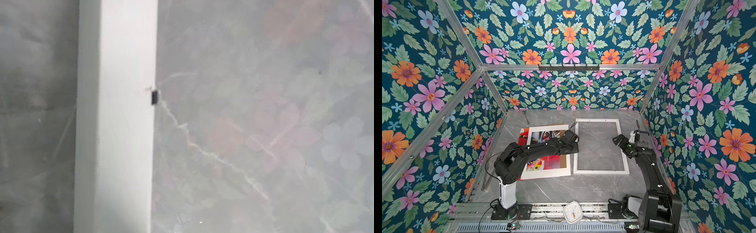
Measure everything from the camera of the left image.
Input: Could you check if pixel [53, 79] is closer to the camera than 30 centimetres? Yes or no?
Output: Yes
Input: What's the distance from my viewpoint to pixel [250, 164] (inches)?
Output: 6.3 inches
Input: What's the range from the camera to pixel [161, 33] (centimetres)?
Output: 13.8 centimetres
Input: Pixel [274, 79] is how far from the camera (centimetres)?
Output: 17.0 centimetres
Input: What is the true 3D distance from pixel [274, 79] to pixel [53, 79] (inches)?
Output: 4.1 inches
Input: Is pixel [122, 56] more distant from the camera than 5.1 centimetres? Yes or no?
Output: Yes
